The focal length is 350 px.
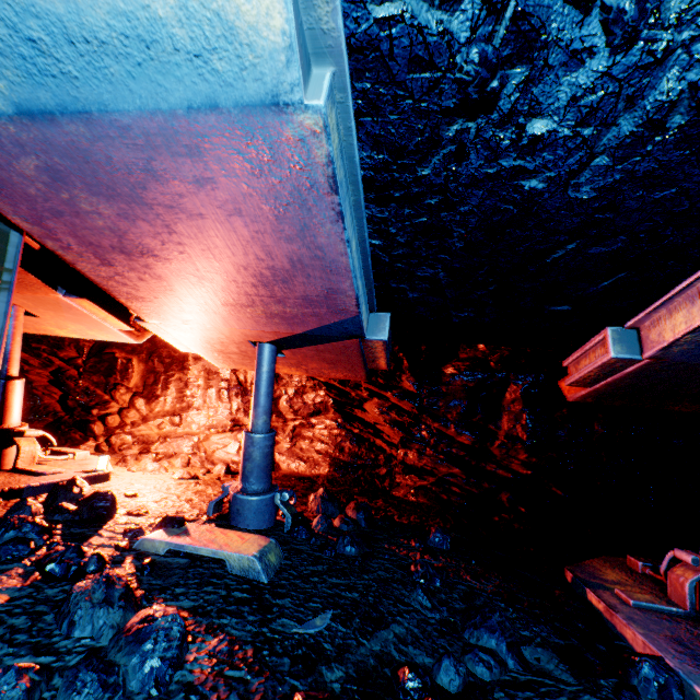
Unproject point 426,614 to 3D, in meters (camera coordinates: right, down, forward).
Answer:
(0.43, 1.48, 1.96)

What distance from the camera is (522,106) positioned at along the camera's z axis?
1260 mm

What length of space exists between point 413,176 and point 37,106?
1.35m

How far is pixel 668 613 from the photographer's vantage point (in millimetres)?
2229

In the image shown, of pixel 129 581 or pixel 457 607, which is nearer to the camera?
pixel 129 581

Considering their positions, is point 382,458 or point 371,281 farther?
point 382,458

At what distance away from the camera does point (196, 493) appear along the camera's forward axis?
11.3 feet

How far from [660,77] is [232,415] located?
5203 millimetres

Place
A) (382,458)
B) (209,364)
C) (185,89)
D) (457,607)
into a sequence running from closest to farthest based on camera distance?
(185,89) → (457,607) → (382,458) → (209,364)

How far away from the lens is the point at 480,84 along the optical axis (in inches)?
45.4

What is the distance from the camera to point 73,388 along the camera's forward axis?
18.6 ft

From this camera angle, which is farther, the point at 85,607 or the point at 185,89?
the point at 85,607

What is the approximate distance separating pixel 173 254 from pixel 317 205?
2.94ft

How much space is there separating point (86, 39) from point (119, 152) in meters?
0.33

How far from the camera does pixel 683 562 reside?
2.40 meters

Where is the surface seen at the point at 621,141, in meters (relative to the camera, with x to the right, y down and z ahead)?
(1.01, -0.77, 1.30)

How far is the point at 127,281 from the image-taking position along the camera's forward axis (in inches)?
83.5

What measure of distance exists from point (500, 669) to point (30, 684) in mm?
1869

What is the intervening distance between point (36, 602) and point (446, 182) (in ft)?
8.53

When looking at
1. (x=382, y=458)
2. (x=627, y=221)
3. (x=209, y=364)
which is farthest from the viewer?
(x=209, y=364)

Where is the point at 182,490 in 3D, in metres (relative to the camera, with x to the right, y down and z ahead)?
(-1.70, 1.42, 3.54)

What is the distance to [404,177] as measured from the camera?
4.97ft

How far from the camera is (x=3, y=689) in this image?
3.51ft
